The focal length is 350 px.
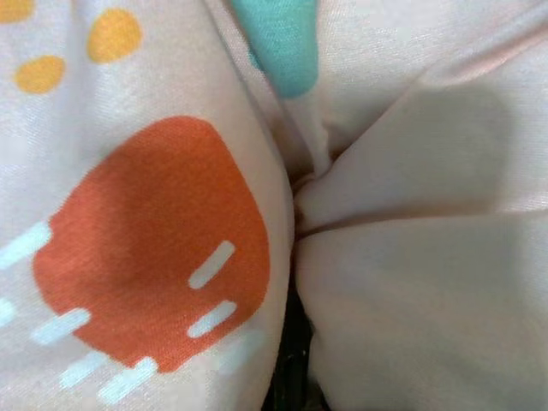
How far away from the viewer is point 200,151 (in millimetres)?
54

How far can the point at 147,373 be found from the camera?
0.182ft

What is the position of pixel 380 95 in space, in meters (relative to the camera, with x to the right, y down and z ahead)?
(0.019, -0.019, 0.063)

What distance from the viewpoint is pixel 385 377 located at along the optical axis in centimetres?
5.9

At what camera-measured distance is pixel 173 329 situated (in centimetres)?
5.5

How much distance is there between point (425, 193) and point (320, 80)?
0.027 meters

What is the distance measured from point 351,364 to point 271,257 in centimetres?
2.5

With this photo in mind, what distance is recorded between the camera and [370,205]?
6.7cm

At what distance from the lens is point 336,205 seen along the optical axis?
7.1 cm

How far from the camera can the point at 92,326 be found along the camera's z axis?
0.054 m

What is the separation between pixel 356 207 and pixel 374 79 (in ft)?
0.079

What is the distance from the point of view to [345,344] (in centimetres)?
6.3

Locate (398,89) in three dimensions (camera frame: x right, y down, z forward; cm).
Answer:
(2.2, -2.0, 6.1)

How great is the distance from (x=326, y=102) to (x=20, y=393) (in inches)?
2.99

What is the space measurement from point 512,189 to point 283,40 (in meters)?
0.044

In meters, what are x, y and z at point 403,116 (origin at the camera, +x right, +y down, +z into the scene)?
(0.022, -0.015, 0.060)

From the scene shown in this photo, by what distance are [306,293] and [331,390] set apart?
0.79 inches

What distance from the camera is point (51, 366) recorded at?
0.176 ft
